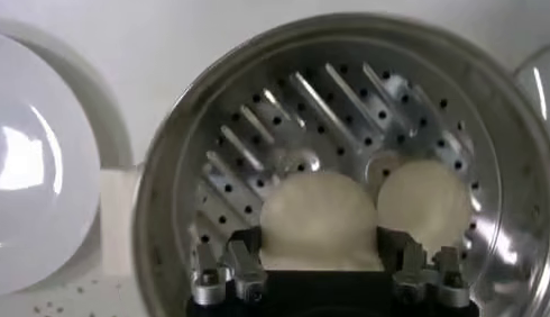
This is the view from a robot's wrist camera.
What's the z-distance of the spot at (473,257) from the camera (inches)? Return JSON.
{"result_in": 12.4}
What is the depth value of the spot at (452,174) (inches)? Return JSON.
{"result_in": 11.0}
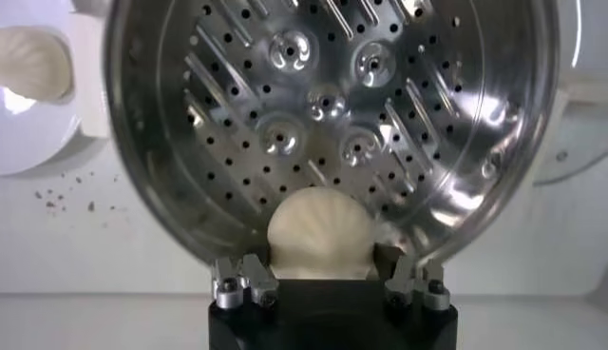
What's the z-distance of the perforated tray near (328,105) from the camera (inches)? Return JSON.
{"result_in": 10.7}
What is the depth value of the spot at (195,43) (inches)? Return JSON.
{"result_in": 9.8}
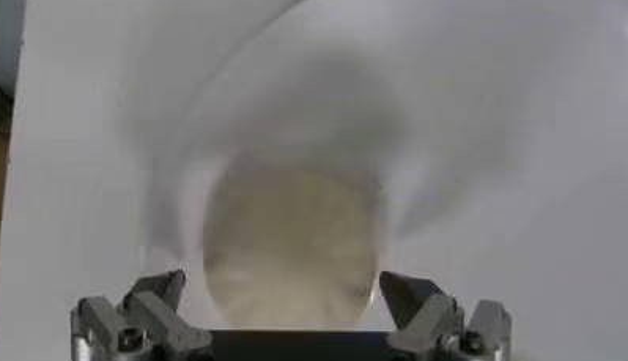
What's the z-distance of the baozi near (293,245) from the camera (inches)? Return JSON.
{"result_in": 10.0}
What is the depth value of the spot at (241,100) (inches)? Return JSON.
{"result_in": 9.4}
